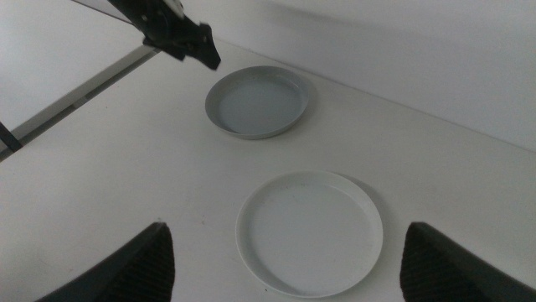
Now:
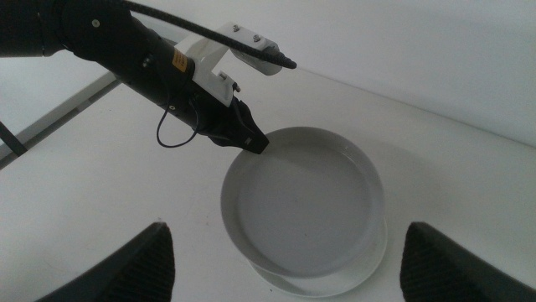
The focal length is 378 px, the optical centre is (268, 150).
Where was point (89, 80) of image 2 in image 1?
[86, 76]
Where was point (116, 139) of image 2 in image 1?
[113, 137]
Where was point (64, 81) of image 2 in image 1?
[61, 77]
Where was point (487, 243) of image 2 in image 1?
[481, 246]
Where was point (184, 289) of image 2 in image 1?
[179, 288]
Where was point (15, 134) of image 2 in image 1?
[10, 130]
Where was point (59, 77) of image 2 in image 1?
[56, 73]
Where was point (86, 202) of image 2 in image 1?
[82, 199]
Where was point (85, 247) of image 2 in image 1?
[79, 244]
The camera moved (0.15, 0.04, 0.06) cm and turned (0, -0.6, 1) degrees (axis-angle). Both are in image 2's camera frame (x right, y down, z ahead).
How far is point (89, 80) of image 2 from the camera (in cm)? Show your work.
Match in image 1: (86, 76)
Lens distortion: small
Without the rotation = (86, 76) rotated by (0, 0.6, -1) degrees = (90, 80)
Disparity in x = 90 - 89 = 1 px, too small to triangulate
Depth ≈ 79.0 cm
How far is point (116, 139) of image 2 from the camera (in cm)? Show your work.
Match in image 1: (113, 137)
Lens distortion: small
Without the rotation = (113, 137) rotated by (0, 0.6, -1) degrees = (117, 140)
Disparity in x = 117 - 116 = 1 px, too small to triangulate
Depth ≈ 66.4 cm
